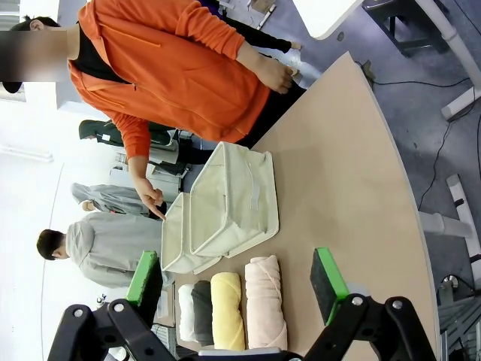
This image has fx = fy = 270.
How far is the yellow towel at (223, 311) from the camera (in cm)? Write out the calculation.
Physical size: about 6.8 cm
Endpoints: (212, 312), (239, 310)
Size in the image = sqrt((239 - 212)^2 + (312 - 310)^2) = 27 px
Depth = focal length * physical size / size in the image = 270 * 6.8 / 27 = 68.0 cm
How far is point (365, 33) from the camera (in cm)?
147.4
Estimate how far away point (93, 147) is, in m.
4.860
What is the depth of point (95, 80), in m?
0.687
